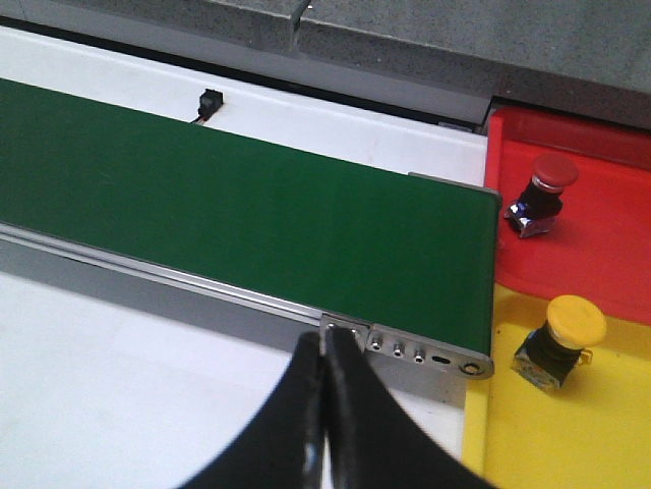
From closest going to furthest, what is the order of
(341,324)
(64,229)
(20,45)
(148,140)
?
(341,324) → (64,229) → (148,140) → (20,45)

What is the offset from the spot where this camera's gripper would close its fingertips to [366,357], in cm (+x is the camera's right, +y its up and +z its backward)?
(3.2, -6.5, -27.4)

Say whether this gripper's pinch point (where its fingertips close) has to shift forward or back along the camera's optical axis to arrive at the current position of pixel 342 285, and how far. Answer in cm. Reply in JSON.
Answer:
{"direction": "forward", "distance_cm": 22.9}

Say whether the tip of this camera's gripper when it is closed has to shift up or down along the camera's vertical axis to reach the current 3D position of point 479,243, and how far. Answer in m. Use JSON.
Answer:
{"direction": "up", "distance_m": 0.023}

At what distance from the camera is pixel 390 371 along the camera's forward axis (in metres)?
0.38

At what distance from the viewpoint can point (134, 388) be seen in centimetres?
35.8

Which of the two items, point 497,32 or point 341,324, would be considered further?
point 497,32

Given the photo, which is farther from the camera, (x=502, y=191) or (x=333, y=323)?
(x=502, y=191)

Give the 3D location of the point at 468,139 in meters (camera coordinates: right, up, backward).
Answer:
(0.166, 0.106, -0.569)

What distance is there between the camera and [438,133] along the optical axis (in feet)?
1.87

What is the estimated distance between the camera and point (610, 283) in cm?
44.8

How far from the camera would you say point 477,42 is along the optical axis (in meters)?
0.52

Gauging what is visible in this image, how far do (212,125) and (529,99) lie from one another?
337 millimetres

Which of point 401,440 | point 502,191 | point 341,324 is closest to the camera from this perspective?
point 401,440

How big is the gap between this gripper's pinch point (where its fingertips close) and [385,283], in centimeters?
23.7

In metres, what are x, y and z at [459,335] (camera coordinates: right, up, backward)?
(0.089, -0.067, -0.326)

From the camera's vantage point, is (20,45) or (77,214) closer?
(77,214)

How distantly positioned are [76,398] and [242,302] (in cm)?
13.4

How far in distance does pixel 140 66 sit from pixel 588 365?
0.57 metres

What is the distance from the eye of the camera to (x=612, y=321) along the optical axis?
0.39 meters

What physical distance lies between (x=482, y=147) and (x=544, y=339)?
272mm

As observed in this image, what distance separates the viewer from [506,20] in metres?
0.56

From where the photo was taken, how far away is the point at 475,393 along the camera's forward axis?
34.4 centimetres

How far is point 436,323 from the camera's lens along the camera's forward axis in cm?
33.1

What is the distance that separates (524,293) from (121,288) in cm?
32.5

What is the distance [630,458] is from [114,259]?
0.38 metres

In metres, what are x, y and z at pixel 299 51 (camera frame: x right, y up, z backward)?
(-0.025, 0.198, -0.552)
